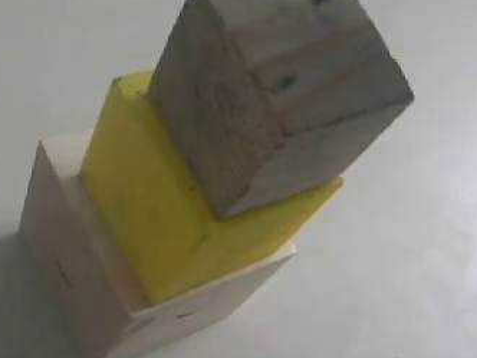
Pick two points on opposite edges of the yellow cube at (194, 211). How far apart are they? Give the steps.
Actual span: about 7.9 cm
Endpoints: (86, 151), (271, 254)
Apparent span = sqrt((271 - 86)^2 + (254 - 151)^2) = 212 px
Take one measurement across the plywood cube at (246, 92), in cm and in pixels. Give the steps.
Actual span: about 6.6 cm
Endpoints: (173, 134), (370, 22)
Apparent span = sqrt((370 - 173)^2 + (134 - 22)^2) = 227 px
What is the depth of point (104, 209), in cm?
26.4
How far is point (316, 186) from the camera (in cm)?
23.5
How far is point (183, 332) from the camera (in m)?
0.334
